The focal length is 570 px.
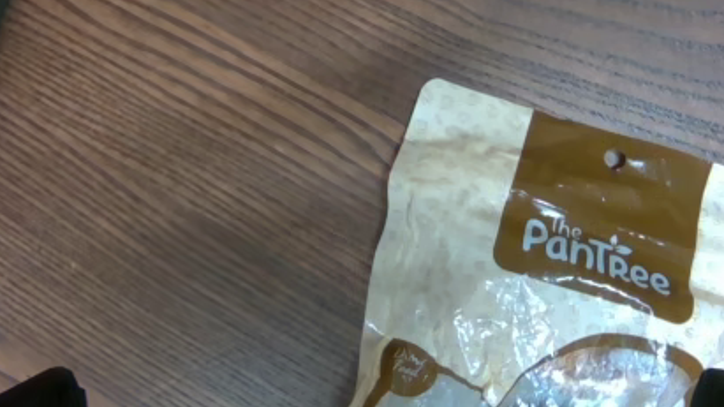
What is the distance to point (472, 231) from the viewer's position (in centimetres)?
20.3

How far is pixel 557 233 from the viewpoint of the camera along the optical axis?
200mm

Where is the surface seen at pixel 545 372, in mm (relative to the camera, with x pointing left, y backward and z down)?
(-64, -199, 59)

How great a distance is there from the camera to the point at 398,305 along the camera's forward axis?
0.714 feet

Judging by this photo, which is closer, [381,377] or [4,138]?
[381,377]

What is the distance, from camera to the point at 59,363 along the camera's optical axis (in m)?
0.25

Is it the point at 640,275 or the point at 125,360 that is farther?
the point at 125,360

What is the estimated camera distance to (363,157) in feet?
0.75

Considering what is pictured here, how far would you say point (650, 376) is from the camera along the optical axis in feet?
0.63

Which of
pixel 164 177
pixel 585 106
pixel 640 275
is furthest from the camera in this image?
pixel 164 177

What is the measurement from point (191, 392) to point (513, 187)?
158 mm

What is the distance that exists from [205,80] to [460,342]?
0.15 metres

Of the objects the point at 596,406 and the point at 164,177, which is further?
the point at 164,177

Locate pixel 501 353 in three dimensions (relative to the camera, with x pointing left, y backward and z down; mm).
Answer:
(-49, -201, 53)

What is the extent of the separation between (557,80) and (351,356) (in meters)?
0.14

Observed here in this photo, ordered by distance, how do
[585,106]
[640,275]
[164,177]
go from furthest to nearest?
[164,177] > [585,106] > [640,275]

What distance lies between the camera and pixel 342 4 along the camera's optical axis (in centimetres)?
22.9

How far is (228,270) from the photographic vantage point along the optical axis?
23.9cm

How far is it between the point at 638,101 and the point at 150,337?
22.0cm

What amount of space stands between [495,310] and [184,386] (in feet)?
0.45

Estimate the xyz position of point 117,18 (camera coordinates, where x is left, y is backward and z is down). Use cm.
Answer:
(10.3, -24.2, -7.8)

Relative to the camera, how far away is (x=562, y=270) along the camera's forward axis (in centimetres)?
19.5

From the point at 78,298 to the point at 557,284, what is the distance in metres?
0.20
